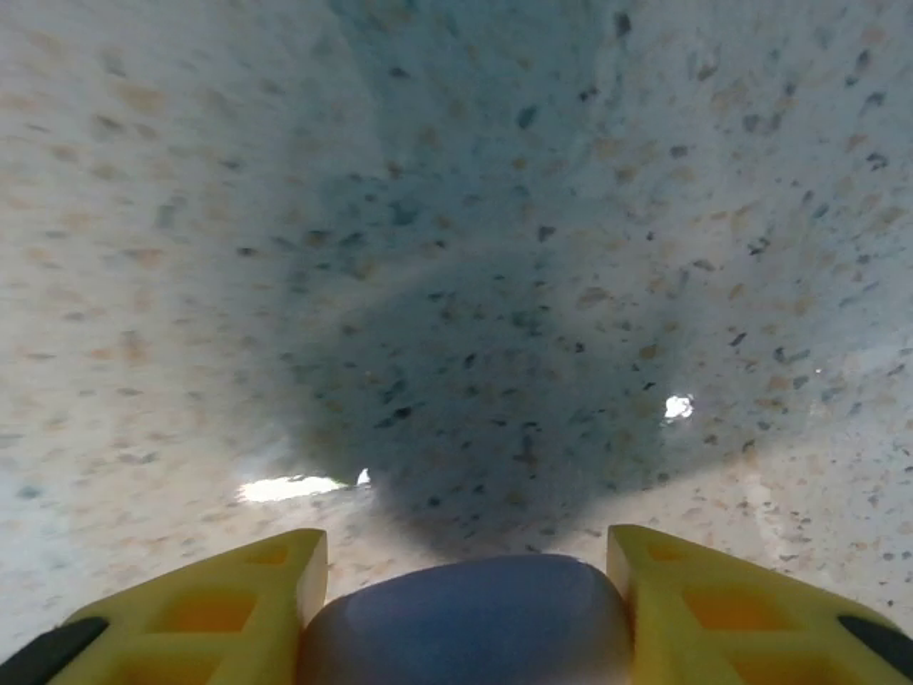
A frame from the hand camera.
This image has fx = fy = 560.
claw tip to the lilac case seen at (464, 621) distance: 0.9 inches
